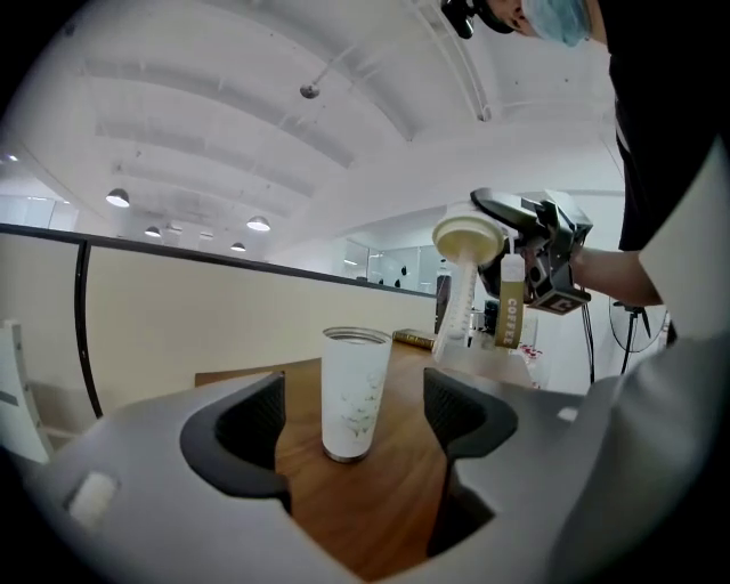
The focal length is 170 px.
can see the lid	1
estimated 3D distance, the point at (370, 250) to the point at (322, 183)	7.5 feet
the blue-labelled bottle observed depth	no blue-labelled bottle in this image
